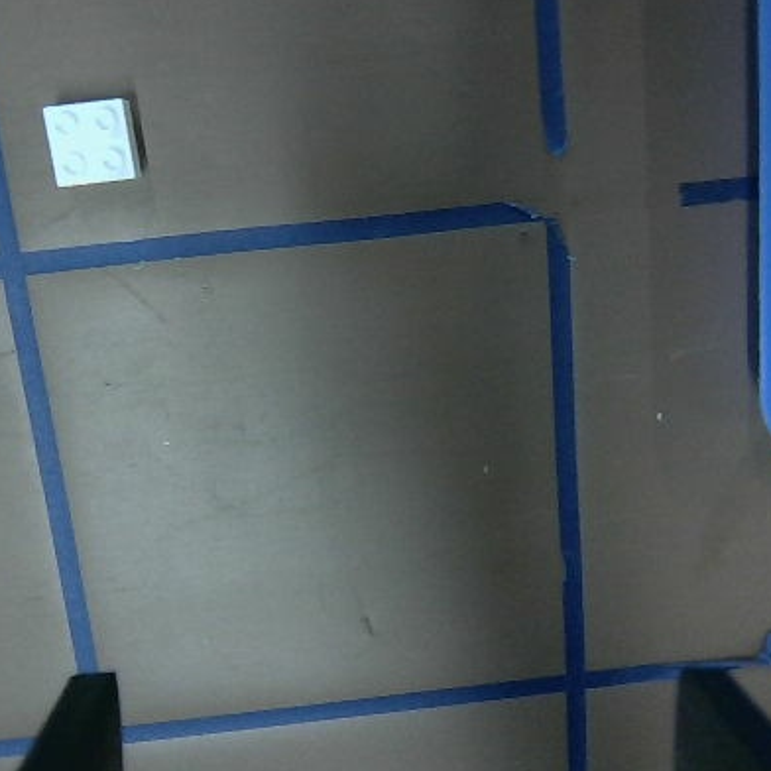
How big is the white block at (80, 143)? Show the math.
Physical size ~ 3.5 cm
Opposite edges: (49, 147), (135, 137)
Size in pixels = sqrt((135 - 49)**2 + (147 - 137)**2) = 87 px
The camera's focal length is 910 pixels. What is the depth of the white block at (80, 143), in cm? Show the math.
Depth = focal length * physical size / size in pixels = 910 * 3.5 / 87 = 36.6 cm
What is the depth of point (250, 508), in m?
0.431
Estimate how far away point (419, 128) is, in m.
0.391
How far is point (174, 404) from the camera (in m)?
0.416
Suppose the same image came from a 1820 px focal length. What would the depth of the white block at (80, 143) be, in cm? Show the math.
Depth = focal length * physical size / size in pixels = 1820 * 3.5 / 87 = 73.2 cm
